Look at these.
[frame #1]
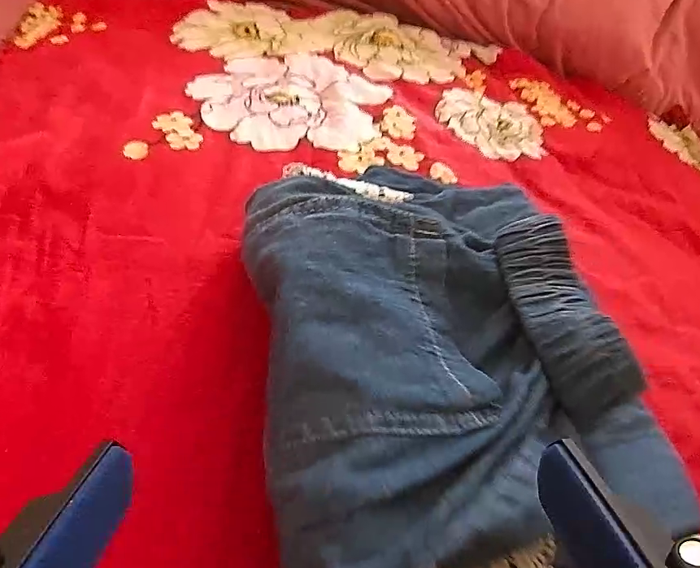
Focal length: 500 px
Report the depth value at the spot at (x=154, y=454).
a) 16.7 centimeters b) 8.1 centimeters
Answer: a) 16.7 centimeters
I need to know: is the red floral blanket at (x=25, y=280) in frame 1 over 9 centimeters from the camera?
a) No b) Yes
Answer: b) Yes
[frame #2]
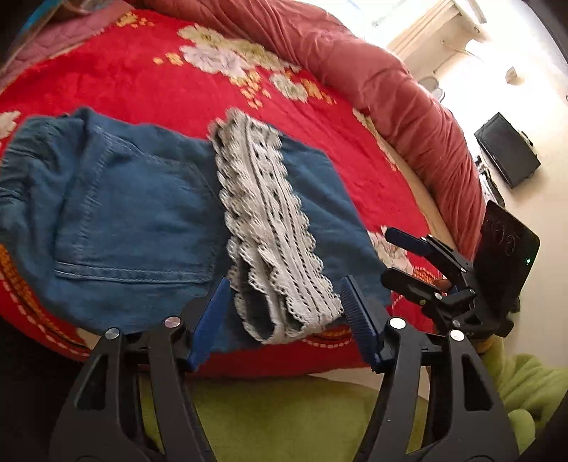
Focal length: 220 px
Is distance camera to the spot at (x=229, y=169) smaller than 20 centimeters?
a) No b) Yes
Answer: b) Yes
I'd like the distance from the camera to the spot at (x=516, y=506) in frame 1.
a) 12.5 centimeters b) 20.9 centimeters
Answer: a) 12.5 centimeters
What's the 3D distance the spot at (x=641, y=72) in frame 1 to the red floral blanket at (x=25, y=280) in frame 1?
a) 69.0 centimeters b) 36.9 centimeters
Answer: a) 69.0 centimeters
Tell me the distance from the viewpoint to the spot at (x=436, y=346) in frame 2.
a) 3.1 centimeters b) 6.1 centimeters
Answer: b) 6.1 centimeters
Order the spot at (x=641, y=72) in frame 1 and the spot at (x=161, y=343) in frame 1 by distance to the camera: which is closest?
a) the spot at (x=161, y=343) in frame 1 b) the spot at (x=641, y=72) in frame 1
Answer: a) the spot at (x=161, y=343) in frame 1
